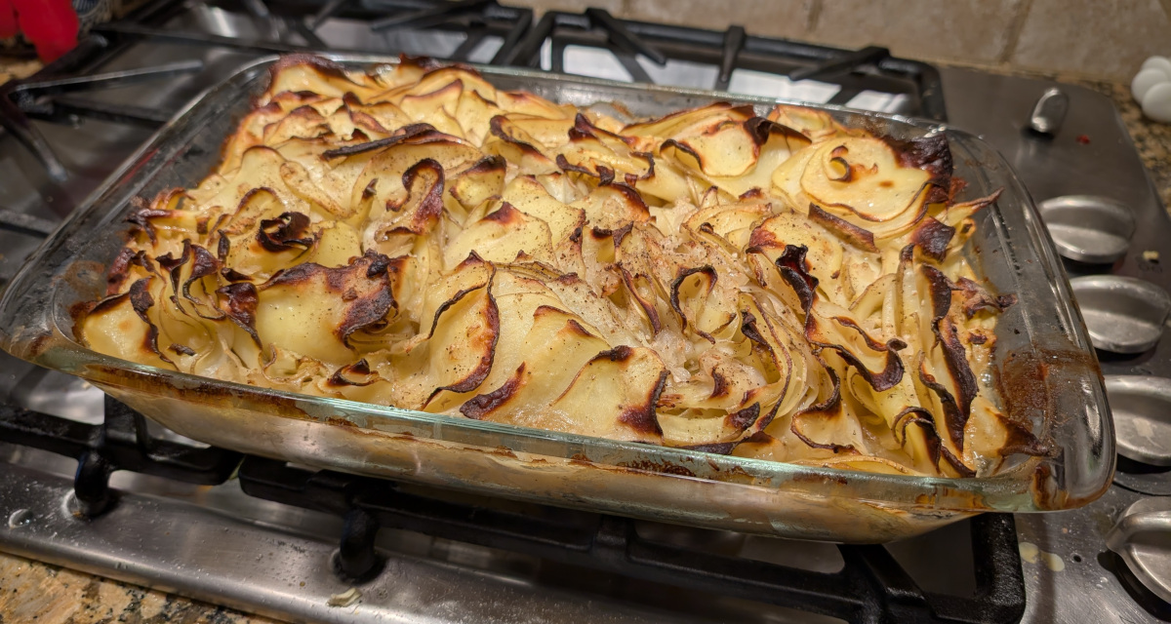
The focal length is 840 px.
<question>Determine whether the cast iron burner grate at (731, 58) or the crispy ruffled potato is closer to the camera.
1: the crispy ruffled potato 2: the cast iron burner grate</question>
<answer>1</answer>
<question>The crispy ruffled potato: how long?
1: 132.2 centimeters 2: 30.6 centimeters 3: 49.8 centimeters 4: 81.1 centimeters</question>
<answer>2</answer>
<question>Based on this photo, what's the distance between the cast iron burner grate at (731, 58) and the crispy ruffled potato at (574, 274)?
1: 37.9 centimeters 2: 22.8 centimeters 3: 63.2 centimeters</question>
<answer>2</answer>
